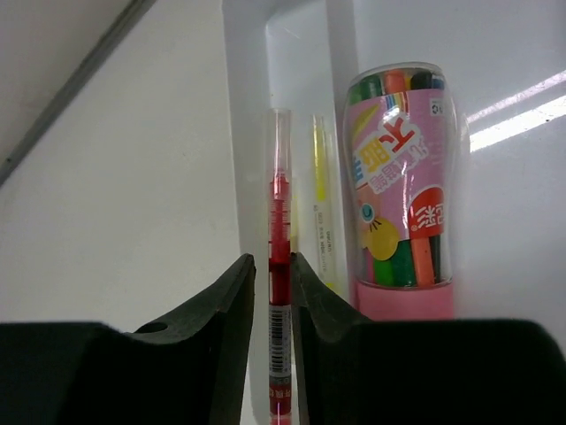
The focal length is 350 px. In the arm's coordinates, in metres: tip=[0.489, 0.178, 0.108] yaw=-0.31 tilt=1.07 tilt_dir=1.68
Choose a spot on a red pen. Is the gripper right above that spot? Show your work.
Red pen: at (279, 266)
Going straight down, the gripper lands at: (347, 252)
Offset right in the image ≈ 0.010 m, after correcting for the viewing angle (in raw pixels, the point is left of the landing spot)
Offset up in the image ≈ -0.001 m
Image right, in the arm's axes = (cos(yaw), sin(yaw)) = (cos(-0.31), sin(-0.31)) = (0.952, -0.305)
Image up, in the arm's axes = (-sin(yaw), cos(yaw)) = (0.305, 0.952)
Move = offset right × image right + offset up × image up = 0.010 × (0.952, -0.305) + (-0.001) × (0.305, 0.952) = (0.009, -0.004) m
Target = tip + move = (0.489, 0.178) + (0.009, -0.004) = (0.498, 0.174) m
Length of the move = √(0.009² + (-0.004)²) = 0.010 m
Lined up (within 0.02 m)? 0.010 < 0.02, so yes
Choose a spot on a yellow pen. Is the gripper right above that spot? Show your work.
Yellow pen: at (323, 210)
Going straight down, the gripper lands at: (347, 252)
Offset right in the image ≈ -0.015 m
Offset up in the image ≈ 0.026 m
Image right, in the arm's axes = (cos(yaw), sin(yaw)) = (cos(-0.31), sin(-0.31)) = (0.952, -0.305)
Image up, in the arm's axes = (-sin(yaw), cos(yaw)) = (0.305, 0.952)
Move = offset right × image right + offset up × image up = -0.015 × (0.952, -0.305) + 0.026 × (0.305, 0.952) = (-0.006, 0.029) m
Target = tip + move = (0.489, 0.178) + (-0.006, 0.029) = (0.483, 0.207) m
Length of the move = √((-0.006)² + 0.029²) = 0.030 m
Lined up (within 0.02 m)? 0.030 ≥ 0.02, so no
